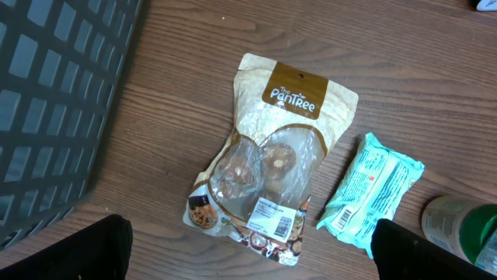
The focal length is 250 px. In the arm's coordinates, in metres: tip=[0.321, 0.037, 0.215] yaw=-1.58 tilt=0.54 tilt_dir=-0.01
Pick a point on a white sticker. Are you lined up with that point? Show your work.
White sticker: pixel (277, 218)
Where the gripper would land: (248, 184)
Offset right in the picture ≈ 0.032 m
Offset up in the picture ≈ -0.036 m
Picture right, in the arm's axes = (cos(yaw), sin(yaw)) = (cos(-1.58), sin(-1.58)) = (-0.009, -1.000)
Picture up, in the arm's axes = (-sin(yaw), cos(yaw)) = (1.000, -0.009)
Move = offset right × picture right + offset up × picture up = 0.032 × (-0.009, -1.000) + (-0.036) × (1.000, -0.009) = (-0.036, -0.032) m
Target = tip + move = (0.321, 0.037) + (-0.036, -0.032) = (0.285, 0.005) m
Distance to move = √((-0.036)² + (-0.032)²) = 0.048 m
Lined up (within 0.02 m)? 0.048 ≥ 0.02, so no
